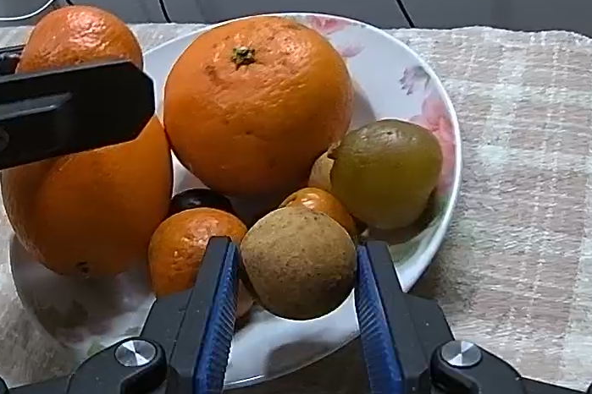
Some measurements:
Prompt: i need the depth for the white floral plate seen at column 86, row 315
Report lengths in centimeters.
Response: It's about 16.1cm away.

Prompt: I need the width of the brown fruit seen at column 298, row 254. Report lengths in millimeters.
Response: Best guess: 25mm.

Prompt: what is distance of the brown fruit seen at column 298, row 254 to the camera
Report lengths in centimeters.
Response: The camera is 11.1cm from the brown fruit seen at column 298, row 254.

